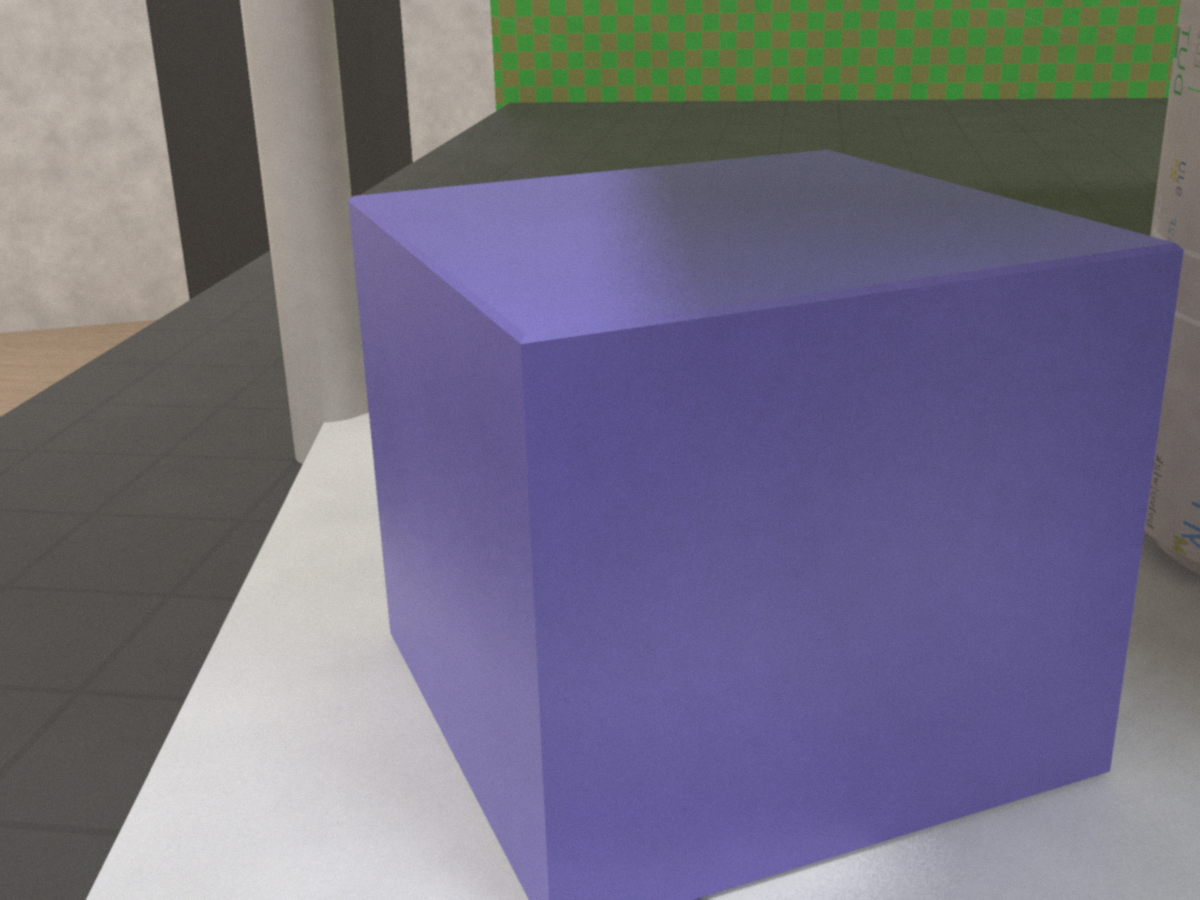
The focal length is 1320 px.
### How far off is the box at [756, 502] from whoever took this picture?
0.156 meters.

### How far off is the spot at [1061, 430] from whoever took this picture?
0.170 meters.

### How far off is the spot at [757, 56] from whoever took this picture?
1.014 meters.

